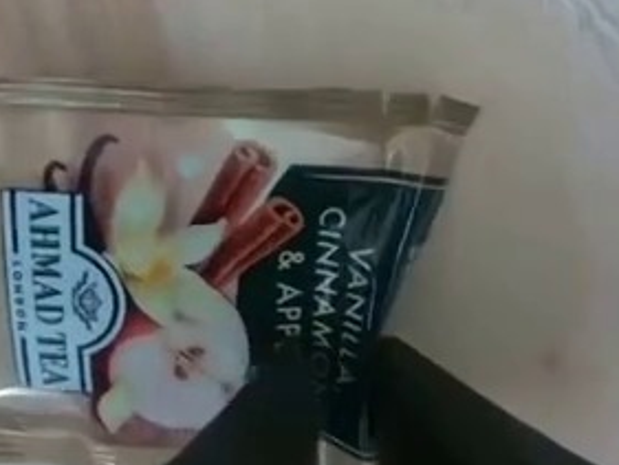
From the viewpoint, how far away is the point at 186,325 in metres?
0.098

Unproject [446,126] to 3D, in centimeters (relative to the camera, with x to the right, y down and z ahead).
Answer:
(1.7, -1.3, 9.3)

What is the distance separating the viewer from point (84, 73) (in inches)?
3.96

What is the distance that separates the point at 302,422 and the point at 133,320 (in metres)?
0.033

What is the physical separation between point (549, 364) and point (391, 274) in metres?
0.027

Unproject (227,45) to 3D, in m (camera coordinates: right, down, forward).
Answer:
(-0.011, -0.025, 0.097)

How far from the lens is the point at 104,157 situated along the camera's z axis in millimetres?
94

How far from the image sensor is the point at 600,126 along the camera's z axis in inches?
3.64

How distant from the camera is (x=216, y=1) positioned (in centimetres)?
9.5

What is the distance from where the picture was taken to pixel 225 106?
0.092 metres

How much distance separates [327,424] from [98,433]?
0.034 metres

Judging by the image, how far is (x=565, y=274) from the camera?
0.098m

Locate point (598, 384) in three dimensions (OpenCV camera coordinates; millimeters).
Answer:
(39, 21, 99)

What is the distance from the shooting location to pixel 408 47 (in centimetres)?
9.3

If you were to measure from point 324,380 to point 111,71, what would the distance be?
5.2 centimetres

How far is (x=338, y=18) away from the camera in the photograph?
94 mm

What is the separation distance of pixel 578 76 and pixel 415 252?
3.0cm
